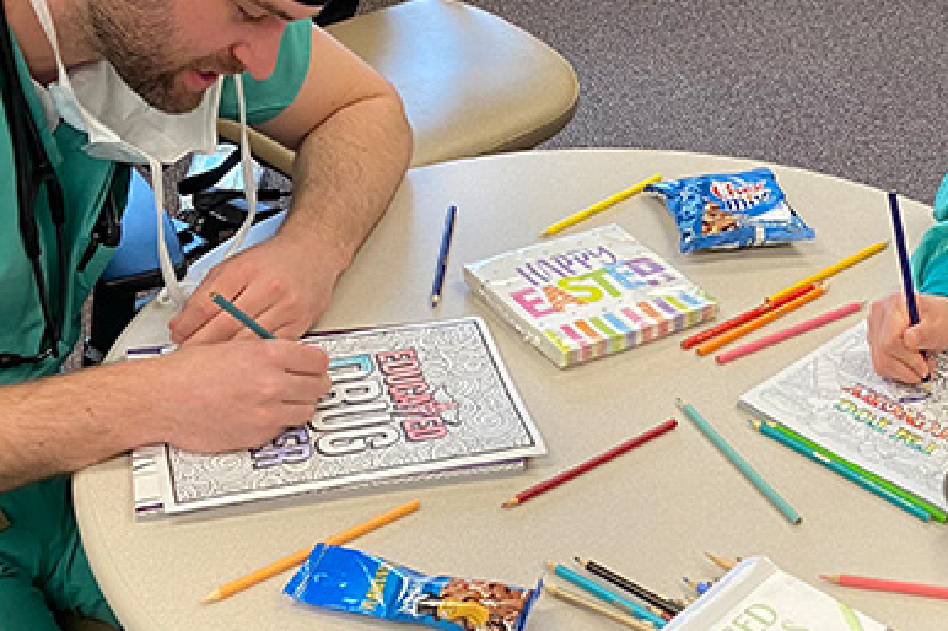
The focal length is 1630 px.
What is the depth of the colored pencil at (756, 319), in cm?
141.8
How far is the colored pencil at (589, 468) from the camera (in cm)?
122.8
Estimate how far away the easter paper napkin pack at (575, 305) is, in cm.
141.1
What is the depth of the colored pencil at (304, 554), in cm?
112.7
